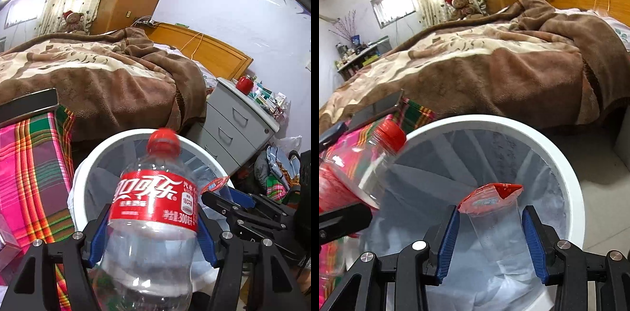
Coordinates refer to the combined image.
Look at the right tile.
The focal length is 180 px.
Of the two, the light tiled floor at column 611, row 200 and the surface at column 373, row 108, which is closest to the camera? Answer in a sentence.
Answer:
Comparing the light tiled floor at column 611, row 200 with the surface at column 373, row 108, the nearer to the camera is the surface at column 373, row 108.
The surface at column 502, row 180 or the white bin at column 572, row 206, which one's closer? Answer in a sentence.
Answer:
In the comparison between the white bin at column 572, row 206 and the surface at column 502, row 180, the closer to the camera is the white bin at column 572, row 206.
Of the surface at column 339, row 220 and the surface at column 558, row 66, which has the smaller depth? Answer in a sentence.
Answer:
Weighing the surface at column 339, row 220 against the surface at column 558, row 66 for camera distance, the nearer is the surface at column 339, row 220.
